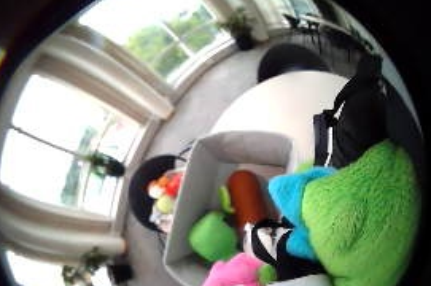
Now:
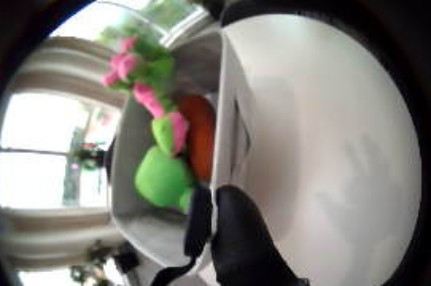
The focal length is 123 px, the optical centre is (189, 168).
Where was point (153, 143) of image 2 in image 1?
[203, 196]
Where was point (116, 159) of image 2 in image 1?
[176, 211]
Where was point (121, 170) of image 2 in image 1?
[178, 220]
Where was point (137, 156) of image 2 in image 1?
[191, 207]
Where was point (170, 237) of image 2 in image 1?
hidden
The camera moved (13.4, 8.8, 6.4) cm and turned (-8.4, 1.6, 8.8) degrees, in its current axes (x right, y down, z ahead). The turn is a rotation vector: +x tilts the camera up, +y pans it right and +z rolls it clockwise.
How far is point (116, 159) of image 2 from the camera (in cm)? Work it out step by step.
Same point in image 1: (176, 211)
Lens distortion: too large to triangulate
Depth by eye ≈ 25.1 cm
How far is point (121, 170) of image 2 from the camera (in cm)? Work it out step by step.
Same point in image 1: (178, 220)
Lens distortion: too large to triangulate
Depth by eye ≈ 26.0 cm
